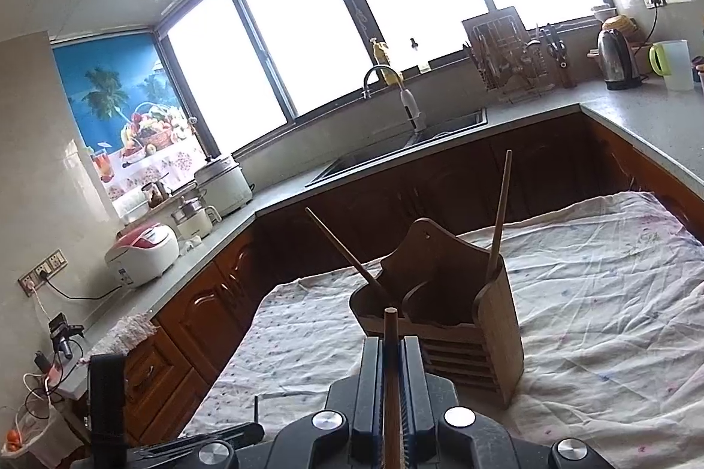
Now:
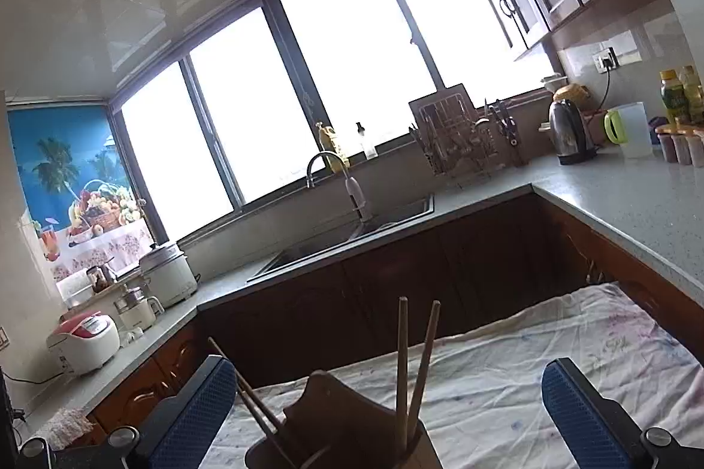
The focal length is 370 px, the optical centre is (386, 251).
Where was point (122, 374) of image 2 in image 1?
[184, 278]
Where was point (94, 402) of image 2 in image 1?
[157, 307]
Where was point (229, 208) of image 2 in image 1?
[283, 120]
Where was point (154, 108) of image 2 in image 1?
[203, 30]
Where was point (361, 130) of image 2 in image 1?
[415, 45]
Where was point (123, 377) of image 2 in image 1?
[185, 281]
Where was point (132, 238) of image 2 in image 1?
[184, 154]
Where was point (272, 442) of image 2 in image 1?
[375, 285]
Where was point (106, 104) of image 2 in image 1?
[152, 31]
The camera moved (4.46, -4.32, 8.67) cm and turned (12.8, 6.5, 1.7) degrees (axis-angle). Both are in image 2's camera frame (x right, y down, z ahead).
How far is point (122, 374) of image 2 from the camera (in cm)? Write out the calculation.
Match in image 1: (184, 278)
Lens distortion: too large to triangulate
Estimated depth ≈ 96.3 cm
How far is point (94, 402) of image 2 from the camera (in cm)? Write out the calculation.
Match in image 1: (157, 307)
Lens distortion: too large to triangulate
Estimated depth ≈ 80.5 cm
